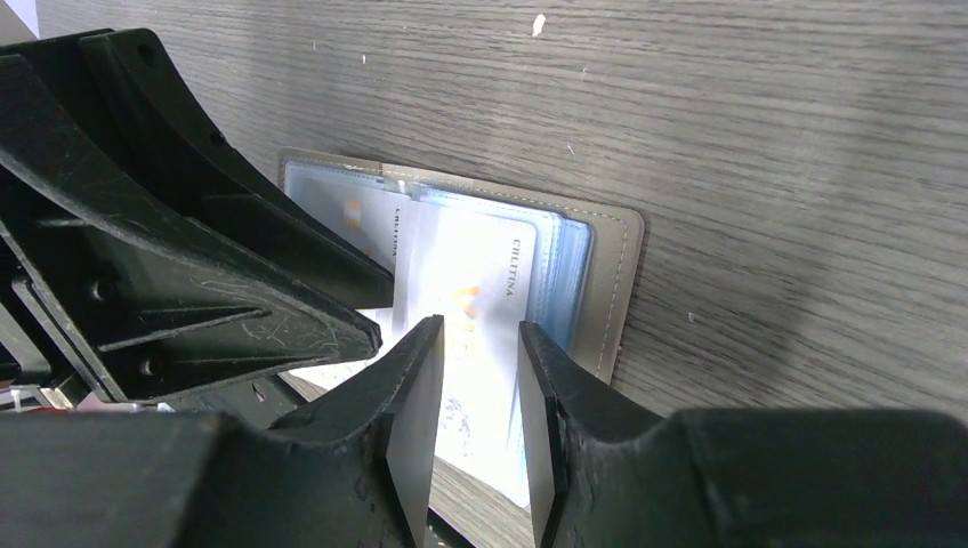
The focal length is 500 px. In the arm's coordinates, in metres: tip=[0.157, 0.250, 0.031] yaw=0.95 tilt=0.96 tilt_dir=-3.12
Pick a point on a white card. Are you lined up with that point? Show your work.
White card: pixel (465, 256)
Spot straight below the gripper: (496, 325)
Gap right in the picture ≈ -0.012 m
Gap up in the picture ≈ 0.021 m
Picture right, in the arm's axes = (cos(yaw), sin(yaw)) = (cos(0.95), sin(0.95)) = (0.582, 0.813)
Picture up, in the arm's axes = (-sin(yaw), cos(yaw)) = (-0.813, 0.582)
Move = gap right × picture right + gap up × picture up = -0.012 × (0.582, 0.813) + 0.021 × (-0.813, 0.582) = (-0.024, 0.002) m
Goal = tip + move = (0.157, 0.250) + (-0.024, 0.002) = (0.133, 0.252) m
Length of the move = √((-0.024)² + 0.002²) = 0.024 m
Lined up (within 0.02 m)? 0.024 ≥ 0.02, so no
